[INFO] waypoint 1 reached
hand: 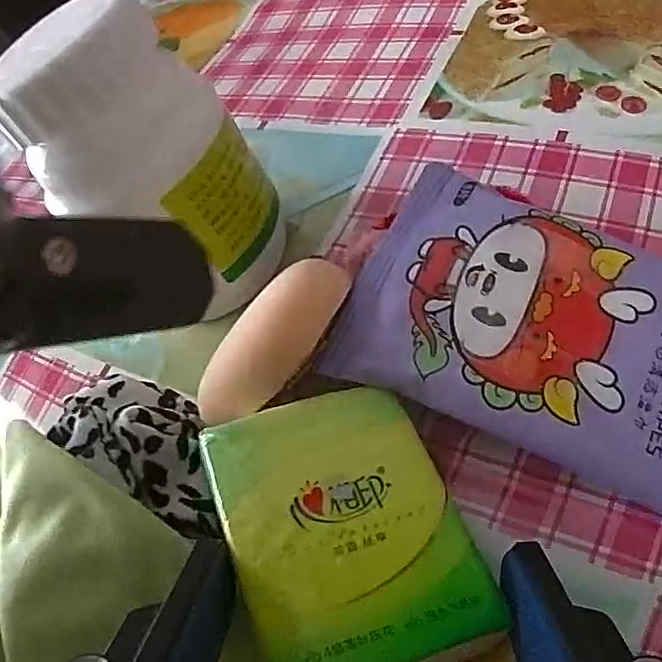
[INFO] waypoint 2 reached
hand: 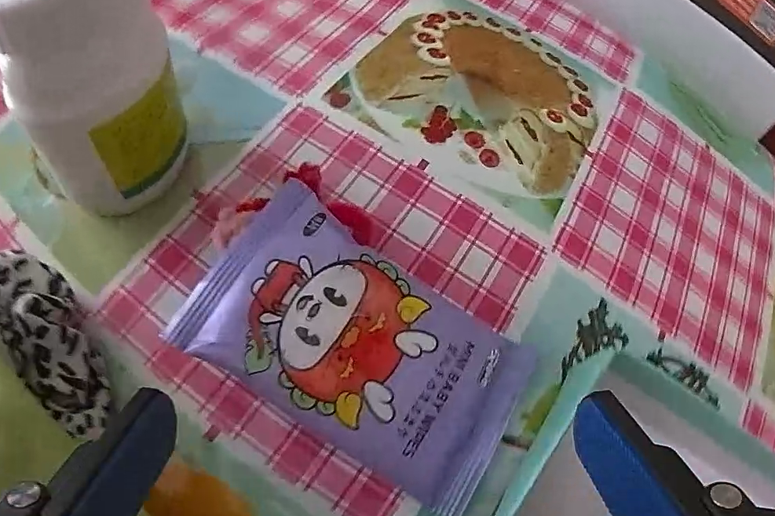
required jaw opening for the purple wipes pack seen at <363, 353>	5.4 centimeters
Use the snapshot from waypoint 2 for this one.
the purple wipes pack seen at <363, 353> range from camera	13.6 centimeters
